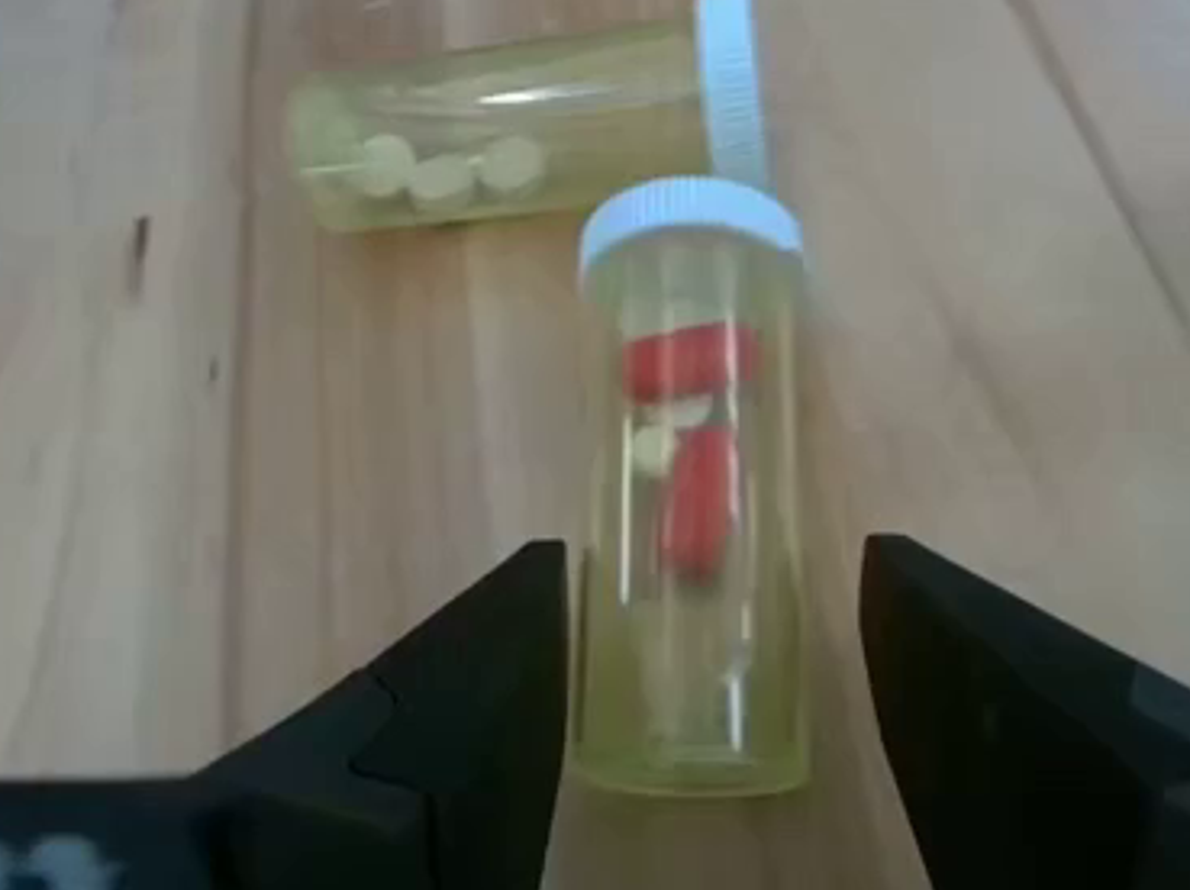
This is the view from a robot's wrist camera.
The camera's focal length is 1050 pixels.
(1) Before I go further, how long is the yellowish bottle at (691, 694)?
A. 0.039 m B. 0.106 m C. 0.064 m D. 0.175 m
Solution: C
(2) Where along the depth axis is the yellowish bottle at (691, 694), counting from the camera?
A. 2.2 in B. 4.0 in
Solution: B
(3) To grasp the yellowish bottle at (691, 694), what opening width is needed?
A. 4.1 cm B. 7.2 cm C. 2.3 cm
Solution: C
